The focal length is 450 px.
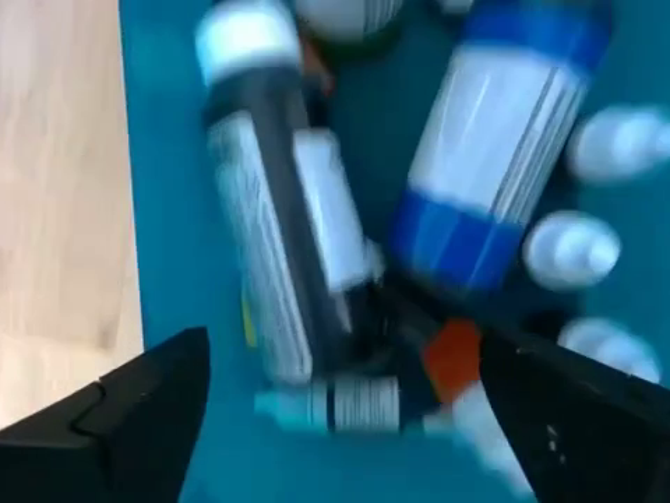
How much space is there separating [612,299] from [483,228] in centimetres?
6.5

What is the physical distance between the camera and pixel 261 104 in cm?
10.9

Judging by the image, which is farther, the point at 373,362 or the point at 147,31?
the point at 147,31

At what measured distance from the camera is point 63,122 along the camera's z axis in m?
0.160

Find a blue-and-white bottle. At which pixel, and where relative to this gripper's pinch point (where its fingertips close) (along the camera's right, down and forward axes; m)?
(499, 140), offset (0.037, -0.046, -0.001)

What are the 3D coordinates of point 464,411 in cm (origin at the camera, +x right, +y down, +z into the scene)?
(3.3, 4.1, 11.8)

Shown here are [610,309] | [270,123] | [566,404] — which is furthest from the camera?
[610,309]

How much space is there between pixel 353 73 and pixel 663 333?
0.416ft

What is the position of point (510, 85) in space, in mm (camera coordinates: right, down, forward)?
(40, -38, 108)

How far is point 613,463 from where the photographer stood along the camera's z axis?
6.8 cm

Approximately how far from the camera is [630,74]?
14.4 centimetres

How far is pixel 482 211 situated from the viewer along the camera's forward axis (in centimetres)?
11.1

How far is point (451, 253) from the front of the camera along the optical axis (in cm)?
11.2

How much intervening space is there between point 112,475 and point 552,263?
0.107m

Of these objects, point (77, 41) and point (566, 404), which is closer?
point (566, 404)

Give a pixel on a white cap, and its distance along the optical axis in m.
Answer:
(249, 39), 0.110 m

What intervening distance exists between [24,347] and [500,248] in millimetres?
172

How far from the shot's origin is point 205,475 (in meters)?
0.156

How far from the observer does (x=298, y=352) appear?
0.358 feet
